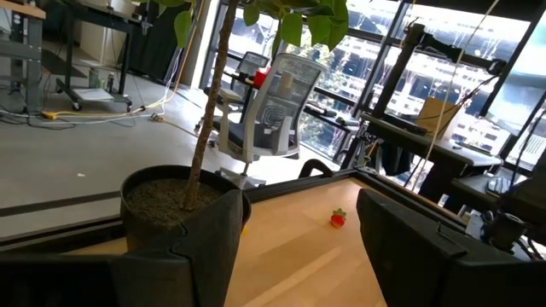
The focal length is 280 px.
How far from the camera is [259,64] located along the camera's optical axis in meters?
2.790

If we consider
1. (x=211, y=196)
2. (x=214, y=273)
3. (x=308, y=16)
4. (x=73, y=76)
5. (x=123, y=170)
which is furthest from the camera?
(x=73, y=76)

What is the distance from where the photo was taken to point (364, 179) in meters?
0.791

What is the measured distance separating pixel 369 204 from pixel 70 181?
1.985m

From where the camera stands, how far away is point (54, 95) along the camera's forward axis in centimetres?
265.6

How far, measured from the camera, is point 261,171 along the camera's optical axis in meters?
2.424

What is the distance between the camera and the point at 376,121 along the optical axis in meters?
1.129

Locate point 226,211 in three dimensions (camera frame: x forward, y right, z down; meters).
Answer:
(0.085, -0.015, 0.017)

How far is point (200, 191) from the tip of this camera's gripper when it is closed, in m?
0.209

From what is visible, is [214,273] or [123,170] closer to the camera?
[214,273]

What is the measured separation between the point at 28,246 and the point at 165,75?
14.006 ft

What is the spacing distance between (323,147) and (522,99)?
267.6 centimetres

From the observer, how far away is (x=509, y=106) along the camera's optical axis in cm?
81.0

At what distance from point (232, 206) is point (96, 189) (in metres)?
1.886

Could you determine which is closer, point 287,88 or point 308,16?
point 308,16

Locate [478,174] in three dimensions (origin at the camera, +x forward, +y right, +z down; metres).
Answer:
(1.049, 0.777, 0.068)

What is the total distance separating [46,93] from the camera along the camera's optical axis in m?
2.638

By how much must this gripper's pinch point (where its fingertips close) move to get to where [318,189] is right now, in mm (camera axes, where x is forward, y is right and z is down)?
(518, 88, 56)

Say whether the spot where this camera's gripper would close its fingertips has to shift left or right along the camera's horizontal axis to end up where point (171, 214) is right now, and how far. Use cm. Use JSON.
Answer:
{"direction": "left", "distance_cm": 10.5}

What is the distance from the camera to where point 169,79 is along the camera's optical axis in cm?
407.5

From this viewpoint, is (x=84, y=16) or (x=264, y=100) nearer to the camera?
(x=264, y=100)

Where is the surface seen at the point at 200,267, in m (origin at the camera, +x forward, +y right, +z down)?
(0.065, -0.018, 0.026)

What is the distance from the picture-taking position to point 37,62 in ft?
6.994

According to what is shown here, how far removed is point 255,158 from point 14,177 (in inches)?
52.75

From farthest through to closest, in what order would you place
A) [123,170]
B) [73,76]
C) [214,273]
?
[73,76] > [123,170] > [214,273]

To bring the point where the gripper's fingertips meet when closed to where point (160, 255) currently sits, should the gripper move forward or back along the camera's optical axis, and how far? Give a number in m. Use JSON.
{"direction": "back", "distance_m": 0.050}

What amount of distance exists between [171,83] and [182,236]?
444.6 centimetres
